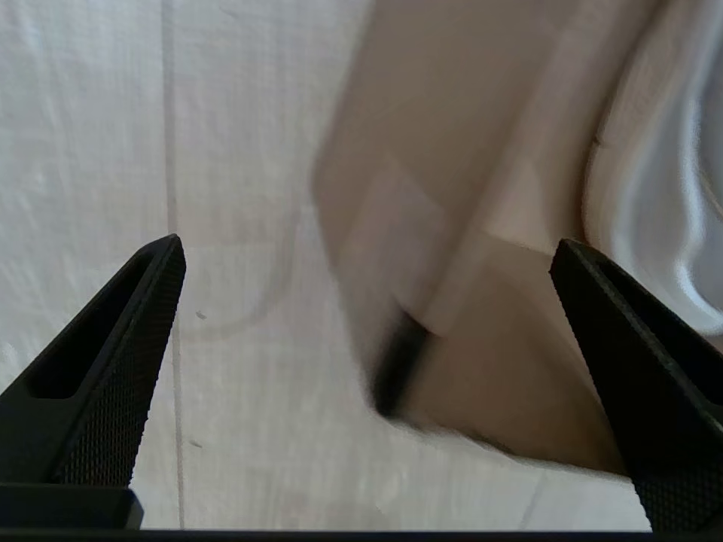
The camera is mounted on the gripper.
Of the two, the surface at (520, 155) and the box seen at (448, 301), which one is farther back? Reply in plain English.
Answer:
Between the surface at (520, 155) and the box seen at (448, 301), the one lying at greater depth is the box seen at (448, 301).
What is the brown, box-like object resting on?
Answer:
It seems to be resting on a pale, wood-like surface.
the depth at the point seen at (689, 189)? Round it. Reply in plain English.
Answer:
The distance between the lens and the point seen at (689, 189) is 20 cm.
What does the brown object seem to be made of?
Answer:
It looks like cardboard, though the blur makes it hard to be certain.
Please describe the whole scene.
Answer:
Two dark gripper fingers reach in from the left and right over a pale surface with thin lines running along it. A blurry brown object with a black patch near its corner takes up much of the right side, and a curved white and grey shape shows at the right edge.
